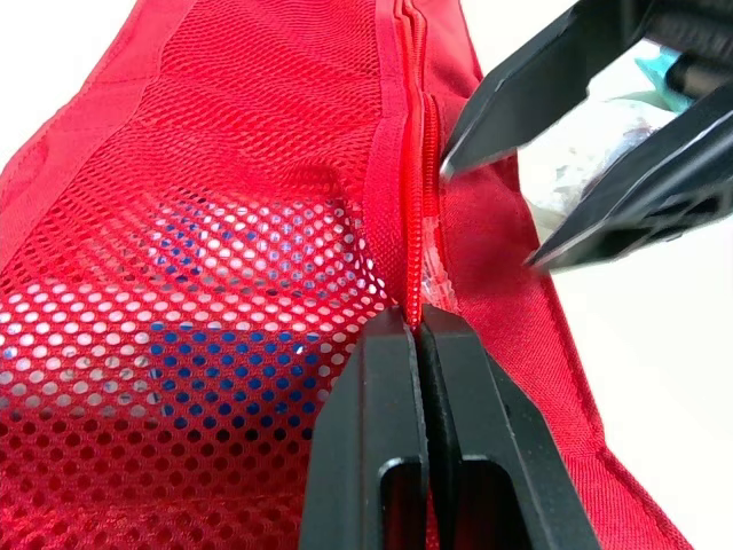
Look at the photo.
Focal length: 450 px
> does the point at 211,309 sit further than 2.7 inches away from the lens
Yes.
> does the point at 298,299 sit further than 2 inches away from the lens
Yes.
> does the point at 552,457 sit further than 5 inches away from the lens
No.
> does the point at 283,33 sit further than 20 inches away from the lens
No.
> does the point at 219,254 sit further than 2 inches away from the lens
Yes.
> does the point at 131,376 sit further than 2.3 inches away from the lens
Yes.
